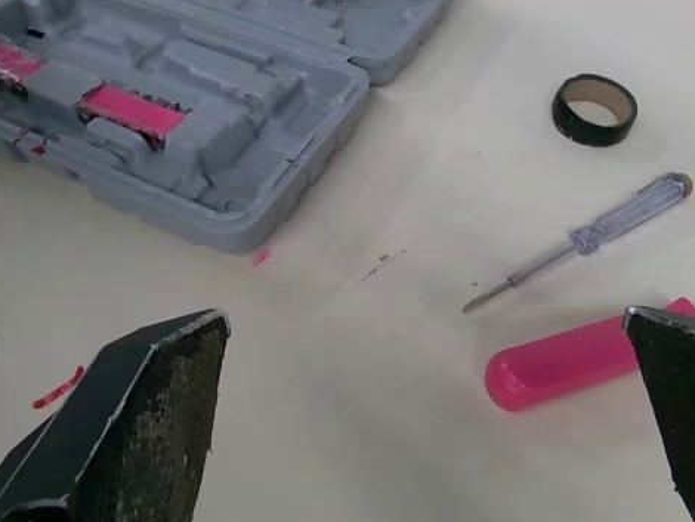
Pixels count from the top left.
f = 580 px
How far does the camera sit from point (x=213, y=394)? Depth: 3.7 in.
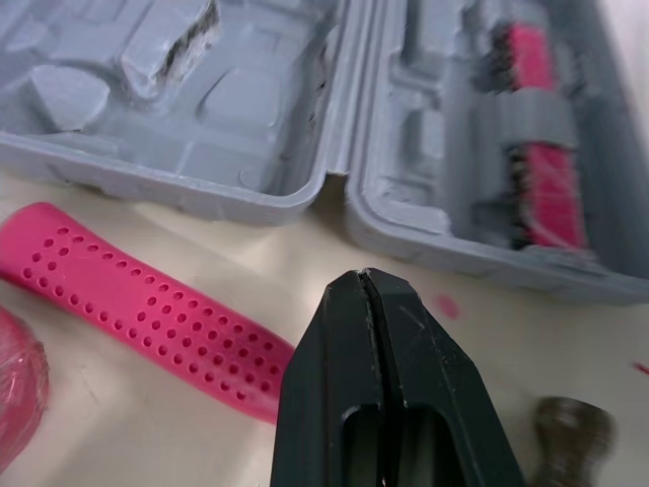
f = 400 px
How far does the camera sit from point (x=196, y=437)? Depth: 3.9 in.
